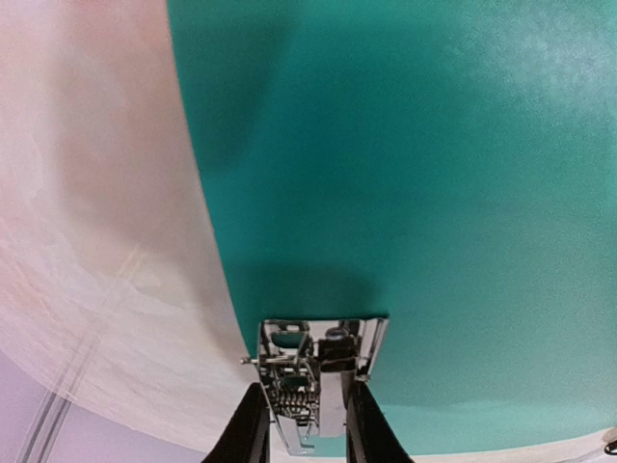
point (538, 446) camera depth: 16.8 centimetres.
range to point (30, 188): 6.2 centimetres.
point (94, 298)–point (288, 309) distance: 6.7 centimetres.
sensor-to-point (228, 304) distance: 7.6 centimetres.
